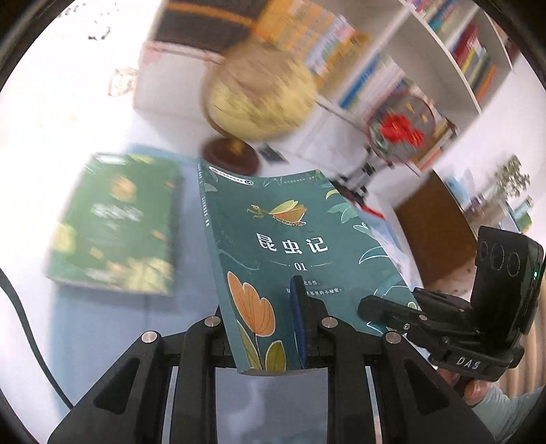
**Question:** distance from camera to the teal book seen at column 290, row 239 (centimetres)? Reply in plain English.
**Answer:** I'd estimate 18.0 centimetres.

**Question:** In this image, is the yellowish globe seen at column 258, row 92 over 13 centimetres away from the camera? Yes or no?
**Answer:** Yes.

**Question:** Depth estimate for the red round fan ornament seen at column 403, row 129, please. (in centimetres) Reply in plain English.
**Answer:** About 41.4 centimetres from the camera.

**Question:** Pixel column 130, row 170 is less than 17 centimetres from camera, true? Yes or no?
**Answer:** No.

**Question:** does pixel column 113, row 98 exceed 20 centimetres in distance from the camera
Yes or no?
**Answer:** Yes.

